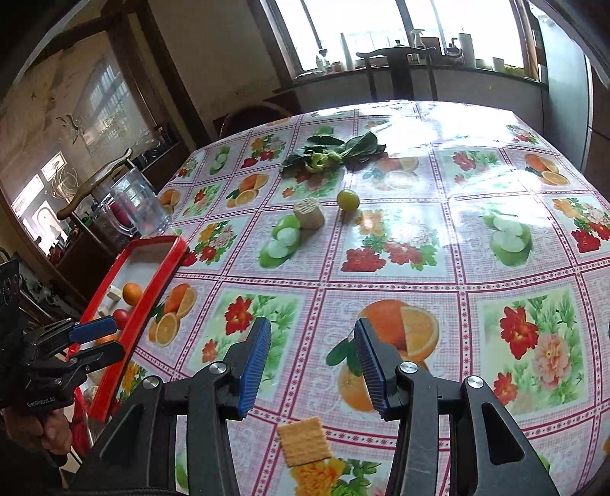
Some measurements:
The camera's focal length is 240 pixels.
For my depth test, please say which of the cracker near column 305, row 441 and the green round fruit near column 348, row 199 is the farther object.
green round fruit
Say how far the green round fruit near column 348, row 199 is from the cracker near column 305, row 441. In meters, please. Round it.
0.24
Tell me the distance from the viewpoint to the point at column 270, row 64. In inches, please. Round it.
47
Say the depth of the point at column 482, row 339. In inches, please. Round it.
5
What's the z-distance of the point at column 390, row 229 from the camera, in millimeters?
235
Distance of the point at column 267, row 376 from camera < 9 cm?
Nope
